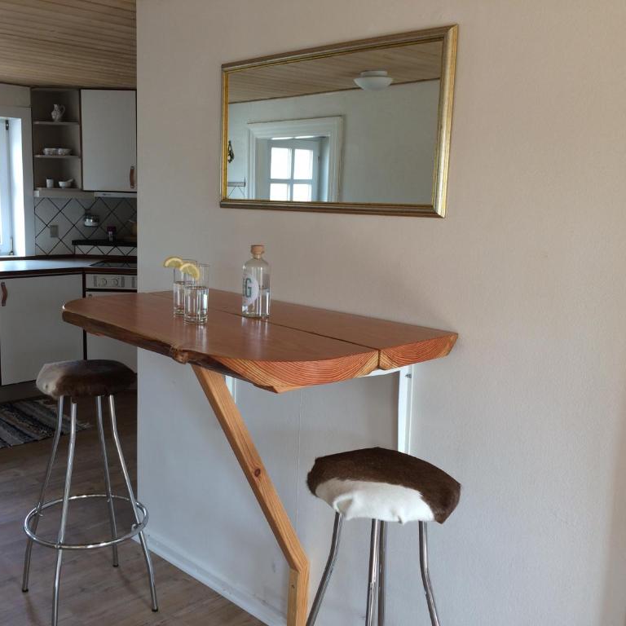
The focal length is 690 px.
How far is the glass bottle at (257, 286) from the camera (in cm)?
184.2
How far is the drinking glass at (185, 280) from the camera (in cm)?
190.2
